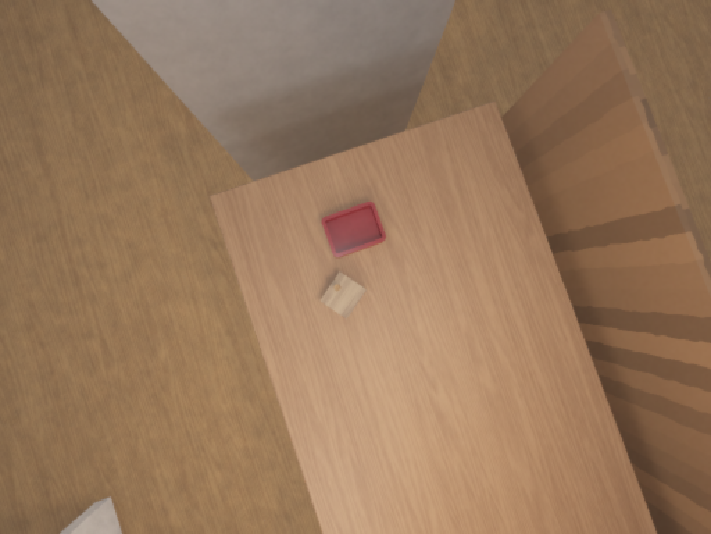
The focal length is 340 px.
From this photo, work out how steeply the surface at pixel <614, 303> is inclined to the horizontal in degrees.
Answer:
90°
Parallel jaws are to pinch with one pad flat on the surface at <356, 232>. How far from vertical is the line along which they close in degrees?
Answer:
0°
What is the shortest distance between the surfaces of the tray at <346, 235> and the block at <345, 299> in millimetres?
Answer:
26 mm
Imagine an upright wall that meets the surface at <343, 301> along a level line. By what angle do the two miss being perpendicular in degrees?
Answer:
0°
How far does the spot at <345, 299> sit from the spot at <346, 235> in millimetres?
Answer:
125 mm
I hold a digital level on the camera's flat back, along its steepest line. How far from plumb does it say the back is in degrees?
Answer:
87°
